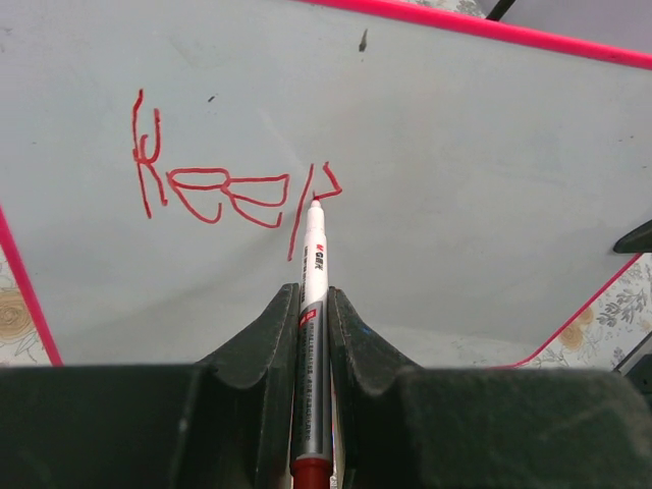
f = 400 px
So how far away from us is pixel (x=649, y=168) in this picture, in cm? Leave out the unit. 23.5
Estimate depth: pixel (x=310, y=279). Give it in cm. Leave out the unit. 14.1
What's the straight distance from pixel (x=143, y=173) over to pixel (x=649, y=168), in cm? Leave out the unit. 27.8
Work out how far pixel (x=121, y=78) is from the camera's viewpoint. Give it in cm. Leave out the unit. 12.9
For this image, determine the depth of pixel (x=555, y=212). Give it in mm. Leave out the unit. 241
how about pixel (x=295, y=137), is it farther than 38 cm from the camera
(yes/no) No.
